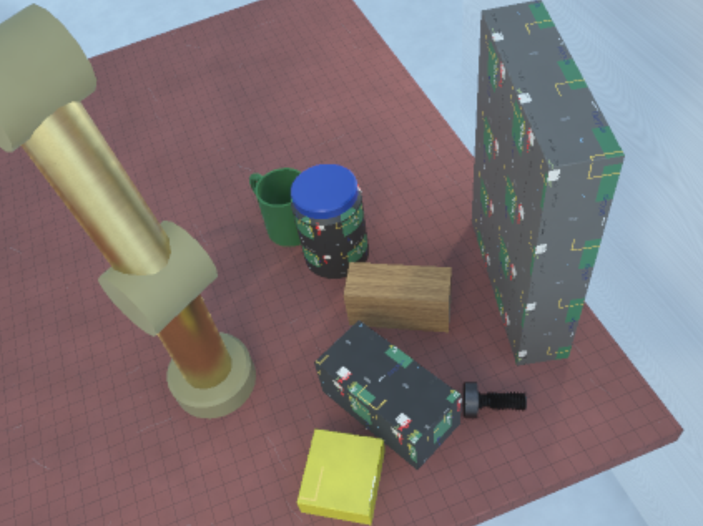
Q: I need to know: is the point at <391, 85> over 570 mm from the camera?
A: Yes.
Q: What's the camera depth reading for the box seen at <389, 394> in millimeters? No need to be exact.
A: 677 mm.
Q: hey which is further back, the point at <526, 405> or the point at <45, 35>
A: The point at <526, 405>.
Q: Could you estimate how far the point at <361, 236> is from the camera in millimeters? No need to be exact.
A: 819 mm.
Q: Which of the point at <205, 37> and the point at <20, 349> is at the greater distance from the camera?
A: The point at <205, 37>.
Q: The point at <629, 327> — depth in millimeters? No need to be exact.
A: 1287 mm.
